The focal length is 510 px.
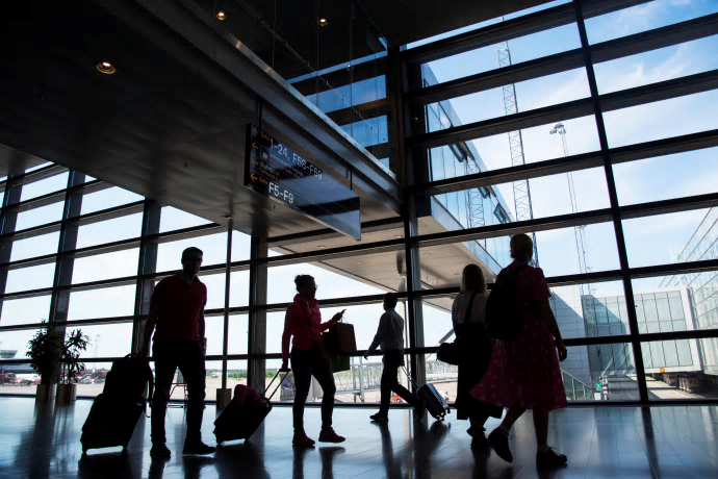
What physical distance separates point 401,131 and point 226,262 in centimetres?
401

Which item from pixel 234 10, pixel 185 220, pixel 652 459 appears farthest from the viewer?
pixel 185 220

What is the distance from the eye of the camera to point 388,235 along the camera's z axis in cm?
861

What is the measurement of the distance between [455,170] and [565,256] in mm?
2255

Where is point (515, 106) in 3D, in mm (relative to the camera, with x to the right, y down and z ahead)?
(2571, -2178, 8312)

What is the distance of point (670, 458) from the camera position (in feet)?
9.55

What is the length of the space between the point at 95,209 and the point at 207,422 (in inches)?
314

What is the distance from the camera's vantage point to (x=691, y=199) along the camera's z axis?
6.83 meters

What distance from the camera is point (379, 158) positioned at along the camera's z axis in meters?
8.01

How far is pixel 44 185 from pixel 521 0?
475 inches

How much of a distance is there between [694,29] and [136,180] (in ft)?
27.0

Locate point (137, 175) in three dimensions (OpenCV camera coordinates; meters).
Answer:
(-2.95, -0.85, 6.75)

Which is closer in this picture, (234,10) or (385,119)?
(234,10)

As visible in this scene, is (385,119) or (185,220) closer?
(385,119)

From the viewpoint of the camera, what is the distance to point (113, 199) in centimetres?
1164

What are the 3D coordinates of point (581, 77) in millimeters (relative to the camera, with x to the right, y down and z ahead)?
(3493, -2544, 7961)

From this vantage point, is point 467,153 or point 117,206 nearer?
point 467,153

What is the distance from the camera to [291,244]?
943 centimetres

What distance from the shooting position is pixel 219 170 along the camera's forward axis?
22.0ft

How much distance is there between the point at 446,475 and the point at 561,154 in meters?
6.24

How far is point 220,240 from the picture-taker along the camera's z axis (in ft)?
32.7

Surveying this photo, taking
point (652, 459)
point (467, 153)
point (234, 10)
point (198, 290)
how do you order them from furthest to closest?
point (467, 153)
point (234, 10)
point (198, 290)
point (652, 459)

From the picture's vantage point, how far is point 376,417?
5609mm
